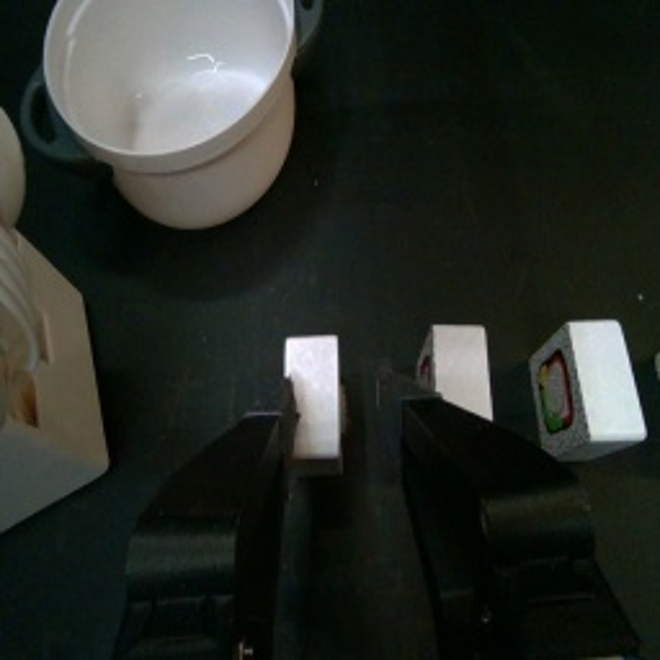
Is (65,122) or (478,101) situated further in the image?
(478,101)

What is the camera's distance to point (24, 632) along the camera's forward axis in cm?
15.8

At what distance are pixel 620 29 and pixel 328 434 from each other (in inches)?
9.95

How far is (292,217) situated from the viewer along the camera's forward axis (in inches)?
8.08

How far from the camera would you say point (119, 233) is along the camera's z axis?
205mm

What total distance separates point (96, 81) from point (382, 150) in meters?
0.14

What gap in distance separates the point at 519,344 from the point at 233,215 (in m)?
0.14

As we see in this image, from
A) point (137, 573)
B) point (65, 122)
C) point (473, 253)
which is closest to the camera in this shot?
point (137, 573)

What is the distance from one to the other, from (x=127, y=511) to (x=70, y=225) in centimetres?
11.6

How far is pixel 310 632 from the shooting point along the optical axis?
6.12 inches

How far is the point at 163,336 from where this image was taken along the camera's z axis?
190 mm

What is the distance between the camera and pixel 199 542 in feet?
0.23

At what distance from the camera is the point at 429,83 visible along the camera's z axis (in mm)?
227

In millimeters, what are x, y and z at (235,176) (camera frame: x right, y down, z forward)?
(-42, -52, 179)

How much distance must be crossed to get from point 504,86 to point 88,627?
280 millimetres

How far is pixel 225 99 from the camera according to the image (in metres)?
0.22

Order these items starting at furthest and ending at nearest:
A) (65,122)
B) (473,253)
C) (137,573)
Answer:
(473,253), (65,122), (137,573)

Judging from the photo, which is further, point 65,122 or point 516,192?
point 516,192

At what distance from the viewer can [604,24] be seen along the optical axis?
237 mm

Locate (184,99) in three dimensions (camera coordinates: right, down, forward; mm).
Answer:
(-82, -98, 224)

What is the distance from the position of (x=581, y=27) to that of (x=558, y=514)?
25.3 cm

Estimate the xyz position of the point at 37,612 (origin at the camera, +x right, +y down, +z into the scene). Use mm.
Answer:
(-117, 83, 159)
